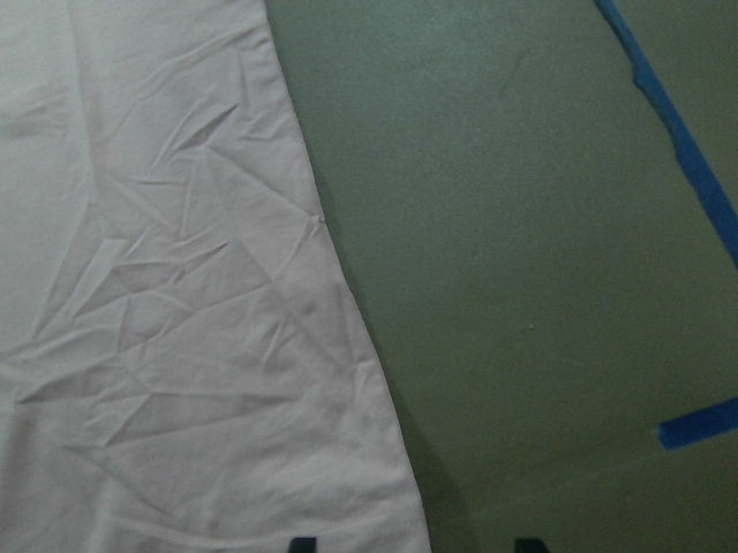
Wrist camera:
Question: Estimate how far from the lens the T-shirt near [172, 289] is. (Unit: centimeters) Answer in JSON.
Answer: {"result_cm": 25.8}

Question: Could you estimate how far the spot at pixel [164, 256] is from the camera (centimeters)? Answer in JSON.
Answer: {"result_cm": 26.3}

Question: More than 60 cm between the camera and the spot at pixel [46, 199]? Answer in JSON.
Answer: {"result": false}

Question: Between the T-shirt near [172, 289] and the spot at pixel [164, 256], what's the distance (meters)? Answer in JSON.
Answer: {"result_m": 0.018}

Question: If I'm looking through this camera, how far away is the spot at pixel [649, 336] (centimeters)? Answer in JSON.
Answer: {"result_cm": 21.1}

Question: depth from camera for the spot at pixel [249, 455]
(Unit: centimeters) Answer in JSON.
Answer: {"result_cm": 23.1}

